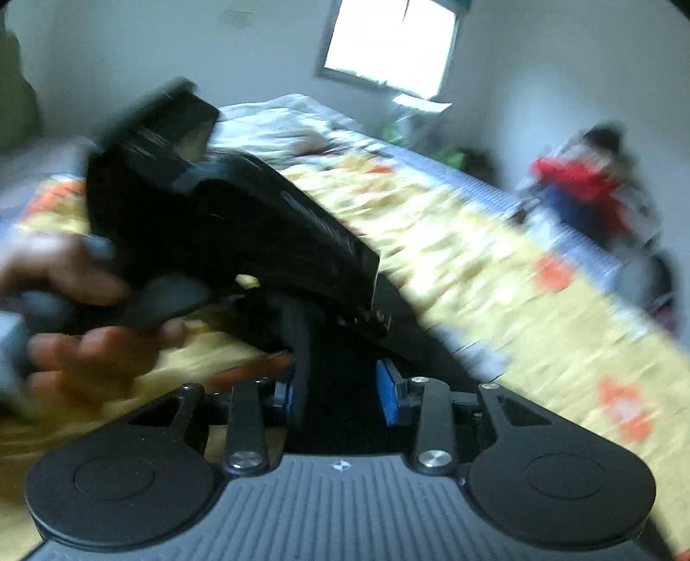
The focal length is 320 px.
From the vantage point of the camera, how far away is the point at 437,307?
32.1 centimetres

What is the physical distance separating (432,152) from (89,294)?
95.28 inches

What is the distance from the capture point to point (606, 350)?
0.33 metres

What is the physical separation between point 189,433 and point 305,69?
2328 millimetres

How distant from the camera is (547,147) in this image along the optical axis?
2.06 m

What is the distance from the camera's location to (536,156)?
2.18 m

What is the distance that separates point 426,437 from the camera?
6.4cm

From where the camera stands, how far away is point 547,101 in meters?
1.94

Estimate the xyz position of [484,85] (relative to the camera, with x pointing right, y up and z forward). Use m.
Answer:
(1.324, 1.921, 2.365)

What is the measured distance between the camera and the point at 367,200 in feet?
1.84

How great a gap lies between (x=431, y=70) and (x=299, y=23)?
3.865 feet

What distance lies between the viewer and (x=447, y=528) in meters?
0.04

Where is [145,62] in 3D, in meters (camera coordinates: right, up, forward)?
(-1.212, 1.402, 1.329)

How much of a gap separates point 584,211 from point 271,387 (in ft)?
6.08

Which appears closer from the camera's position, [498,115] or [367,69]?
[367,69]

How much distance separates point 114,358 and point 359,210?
467 millimetres

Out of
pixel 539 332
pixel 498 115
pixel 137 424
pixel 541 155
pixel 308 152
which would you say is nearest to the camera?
pixel 137 424

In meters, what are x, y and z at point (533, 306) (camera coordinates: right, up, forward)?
(0.257, -0.020, 0.382)

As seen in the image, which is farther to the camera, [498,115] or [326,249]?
[498,115]

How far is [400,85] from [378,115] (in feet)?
1.16

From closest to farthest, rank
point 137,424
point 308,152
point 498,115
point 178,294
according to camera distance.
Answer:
point 137,424
point 178,294
point 308,152
point 498,115

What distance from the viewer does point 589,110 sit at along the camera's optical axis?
5.385 ft

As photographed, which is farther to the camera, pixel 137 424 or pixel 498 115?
pixel 498 115
